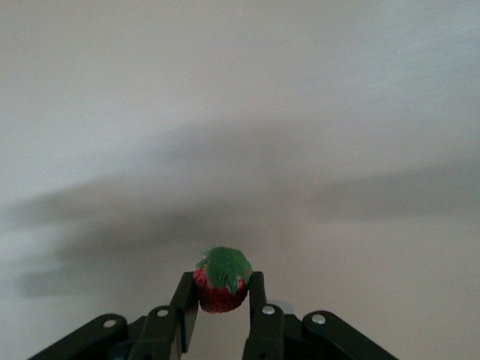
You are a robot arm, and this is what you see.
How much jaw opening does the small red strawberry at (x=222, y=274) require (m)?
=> 0.029 m
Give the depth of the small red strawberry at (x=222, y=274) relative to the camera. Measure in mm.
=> 142 mm
